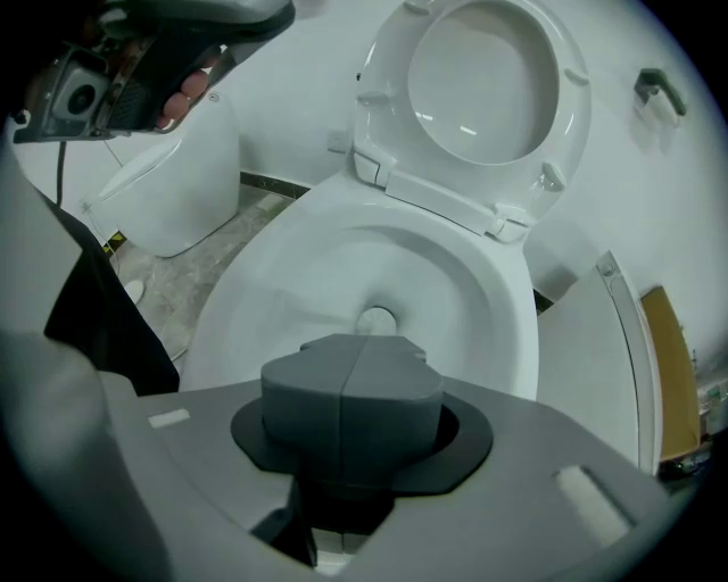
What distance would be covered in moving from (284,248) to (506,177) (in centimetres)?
32.0

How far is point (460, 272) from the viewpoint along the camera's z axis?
0.907 ft

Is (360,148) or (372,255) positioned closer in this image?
(360,148)

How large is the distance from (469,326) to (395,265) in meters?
0.189

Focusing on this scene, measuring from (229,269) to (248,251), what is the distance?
1.08 inches

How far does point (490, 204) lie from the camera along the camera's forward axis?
229 mm

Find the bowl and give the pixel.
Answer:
(341,273)

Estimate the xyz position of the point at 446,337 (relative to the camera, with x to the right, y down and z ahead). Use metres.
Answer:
(0.152, 0.095, 0.295)

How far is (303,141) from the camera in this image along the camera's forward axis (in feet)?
2.018

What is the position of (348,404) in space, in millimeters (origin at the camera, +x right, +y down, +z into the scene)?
(-5, 38, 48)

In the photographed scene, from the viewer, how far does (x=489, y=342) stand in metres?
0.192

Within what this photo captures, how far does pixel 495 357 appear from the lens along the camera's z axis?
168 millimetres

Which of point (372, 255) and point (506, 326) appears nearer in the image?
point (506, 326)

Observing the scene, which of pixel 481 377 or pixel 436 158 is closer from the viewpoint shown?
pixel 481 377

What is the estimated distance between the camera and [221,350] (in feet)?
0.356

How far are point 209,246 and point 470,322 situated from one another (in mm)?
986

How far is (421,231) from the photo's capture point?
0.272m

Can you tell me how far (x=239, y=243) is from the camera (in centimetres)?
64.4
